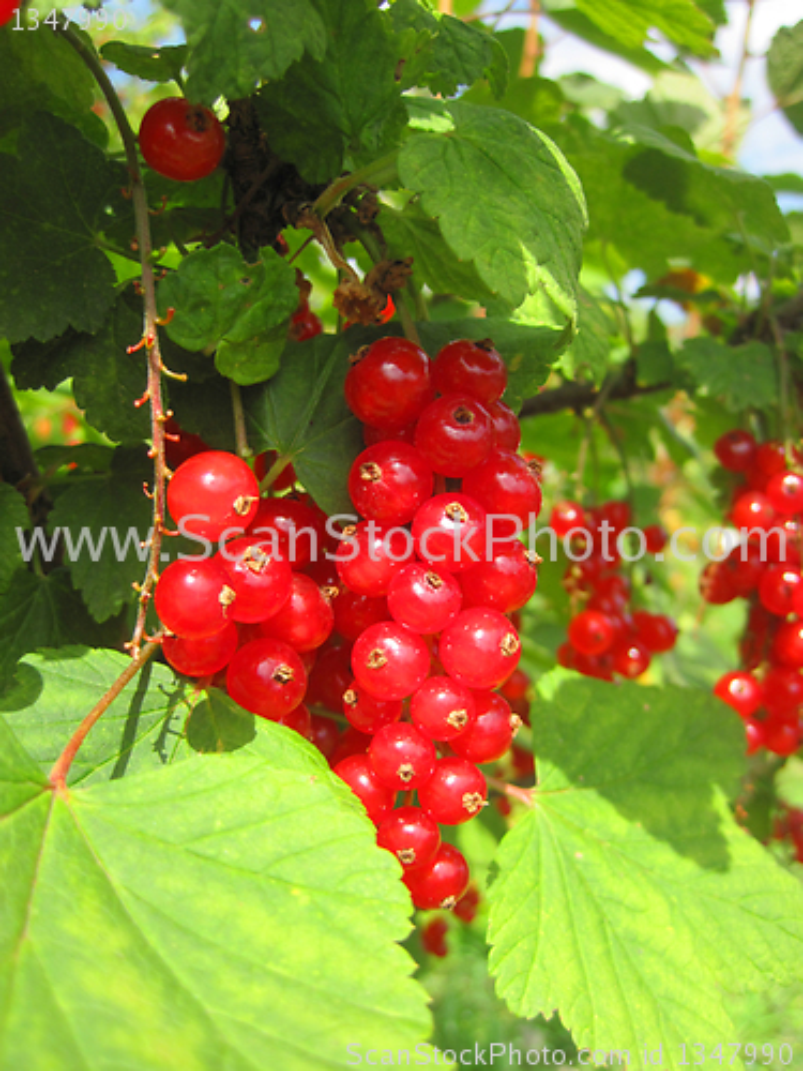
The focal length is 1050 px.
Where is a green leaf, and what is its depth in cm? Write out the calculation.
Location: (500, 200)
Opposite edges: (433, 108), (574, 313)
Apparent size = √((574 − 433)² + (313 − 108)²) = 249 px
Physical size ≈ 2.9 cm
Depth = focal length × physical size ÷ apparent size = 1050 × 2.9 ÷ 249 = 12.2 cm
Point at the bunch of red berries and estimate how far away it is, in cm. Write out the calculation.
Location: (607, 594)
Opposite edges: (594, 508), (622, 675)
Apparent size = √((622 − 594)² + (675 − 508)²) = 169 px
Physical size ≈ 3.6 cm
Depth = focal length × physical size ÷ apparent size = 1050 × 3.6 ÷ 169 = 22.4 cm
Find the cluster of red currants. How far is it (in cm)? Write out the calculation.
Location: (377, 596)
Opposite edges: (382, 339), (416, 904)
Apparent size = √((416 − 382)² + (904 − 339)²) = 566 px
Physical size ≈ 6.8 cm
Depth = focal length × physical size ÷ apparent size = 1050 × 6.8 ÷ 566 = 12.6 cm
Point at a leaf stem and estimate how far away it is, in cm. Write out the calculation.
Location: (99, 714)
Opposite edges: (50, 782), (157, 635)
Apparent size = √((157 − 50)² + (782 − 635)²) = 182 px
Physical size ≈ 2.0 cm
Depth = focal length × physical size ÷ apparent size = 1050 × 2.0 ÷ 182 = 11.5 cm
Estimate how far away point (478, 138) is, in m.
0.12
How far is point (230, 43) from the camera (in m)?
0.11
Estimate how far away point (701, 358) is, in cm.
20.6
